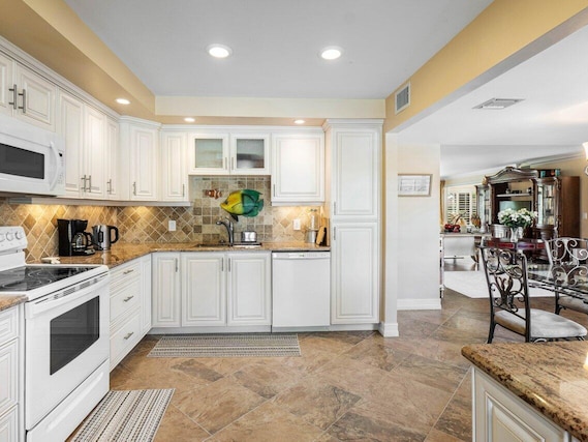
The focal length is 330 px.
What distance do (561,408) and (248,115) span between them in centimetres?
314

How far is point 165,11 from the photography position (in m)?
1.89

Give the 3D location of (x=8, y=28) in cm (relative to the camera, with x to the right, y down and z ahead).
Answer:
(-151, -101, 168)

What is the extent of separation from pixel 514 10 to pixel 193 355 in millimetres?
3259

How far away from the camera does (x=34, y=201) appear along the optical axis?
2275 mm

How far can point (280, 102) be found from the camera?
3321 mm

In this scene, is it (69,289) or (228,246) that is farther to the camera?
(228,246)

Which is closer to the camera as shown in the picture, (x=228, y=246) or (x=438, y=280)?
(x=228, y=246)

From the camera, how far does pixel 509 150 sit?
6127 millimetres

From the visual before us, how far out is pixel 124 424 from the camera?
1956mm

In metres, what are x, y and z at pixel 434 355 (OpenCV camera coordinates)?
(1.26, 1.21, 3.01)

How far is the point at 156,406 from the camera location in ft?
7.11

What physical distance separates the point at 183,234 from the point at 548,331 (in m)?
3.51

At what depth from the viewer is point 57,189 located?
2.13m

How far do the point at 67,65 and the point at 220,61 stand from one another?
1032 mm

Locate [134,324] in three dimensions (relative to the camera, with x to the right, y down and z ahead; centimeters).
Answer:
(-142, 92, 289)

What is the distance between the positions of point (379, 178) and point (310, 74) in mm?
1323

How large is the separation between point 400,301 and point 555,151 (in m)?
4.56

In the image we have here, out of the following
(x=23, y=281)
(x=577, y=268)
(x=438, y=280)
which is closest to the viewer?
(x=23, y=281)

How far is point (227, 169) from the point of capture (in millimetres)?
3626

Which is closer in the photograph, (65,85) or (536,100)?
(65,85)

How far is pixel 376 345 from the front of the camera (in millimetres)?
3232

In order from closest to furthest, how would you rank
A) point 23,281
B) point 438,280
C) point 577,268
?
point 23,281, point 577,268, point 438,280
